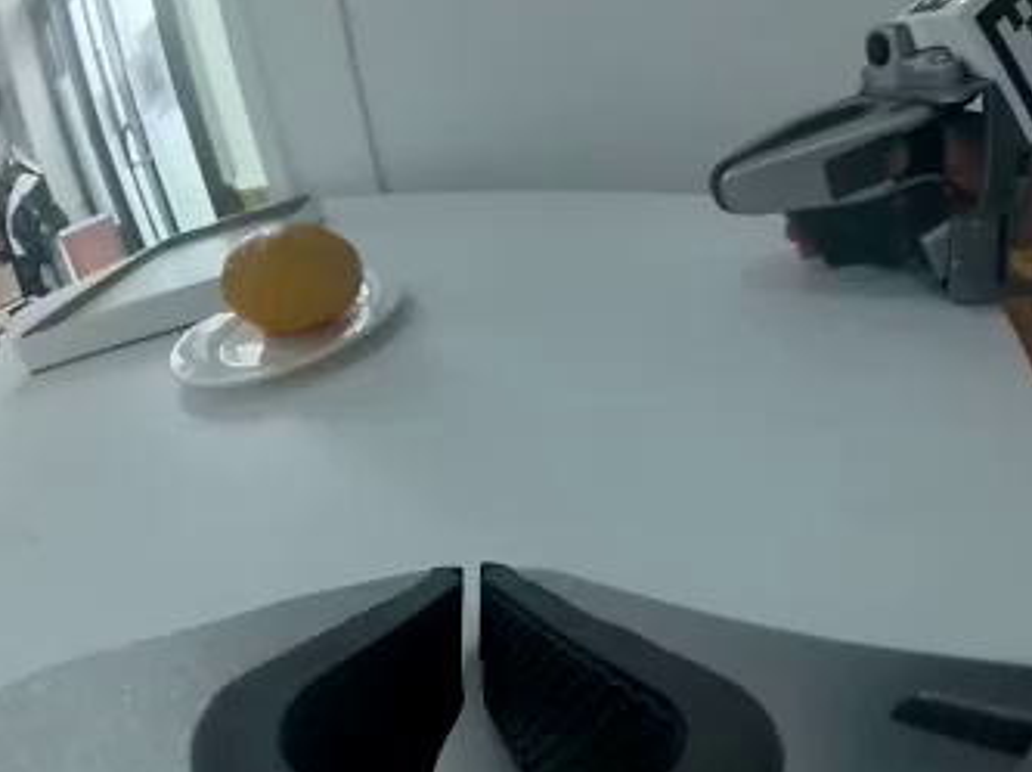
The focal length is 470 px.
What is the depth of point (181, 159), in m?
1.972
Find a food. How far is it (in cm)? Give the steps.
Position in the image: (289, 280)
Edges: (224, 279), (361, 279)
Apparent span = 361 - 224 = 137 px
True span: about 8.0 cm
Depth = focal length * true span / apparent span = 470 * 8.0 / 137 = 27.4 cm
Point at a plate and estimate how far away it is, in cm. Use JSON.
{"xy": [218, 351], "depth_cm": 27.4}
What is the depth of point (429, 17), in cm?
64.7
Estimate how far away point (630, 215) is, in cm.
37.4
